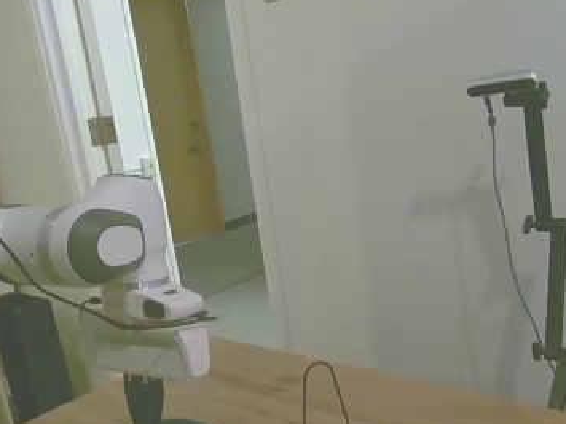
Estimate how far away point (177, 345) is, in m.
0.76
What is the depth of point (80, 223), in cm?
67.0
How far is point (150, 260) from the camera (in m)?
0.77
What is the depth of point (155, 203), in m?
0.77
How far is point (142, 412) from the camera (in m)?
0.82
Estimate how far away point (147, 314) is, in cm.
75.9
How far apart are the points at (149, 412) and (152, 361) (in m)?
0.08
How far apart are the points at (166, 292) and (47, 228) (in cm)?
16.2
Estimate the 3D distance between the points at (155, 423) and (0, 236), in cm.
31.0
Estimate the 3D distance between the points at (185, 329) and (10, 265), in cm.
21.1
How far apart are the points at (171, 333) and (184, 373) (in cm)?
5.1
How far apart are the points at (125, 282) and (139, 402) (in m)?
0.17
